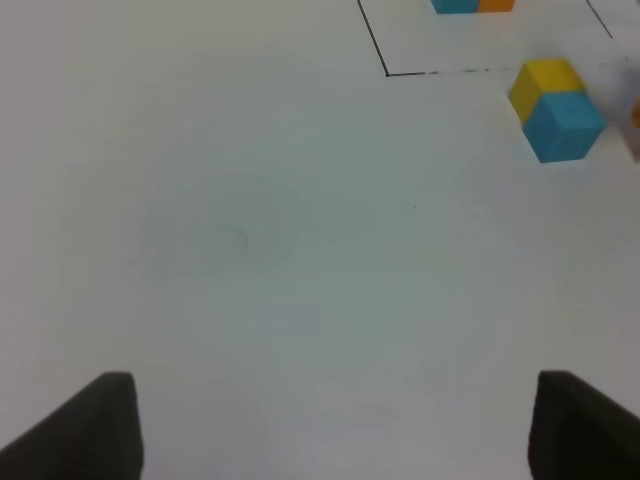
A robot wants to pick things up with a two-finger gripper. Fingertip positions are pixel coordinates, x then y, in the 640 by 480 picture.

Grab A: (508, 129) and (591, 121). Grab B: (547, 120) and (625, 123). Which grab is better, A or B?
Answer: A

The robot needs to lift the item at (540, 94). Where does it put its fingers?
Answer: [[503, 121], [603, 139]]

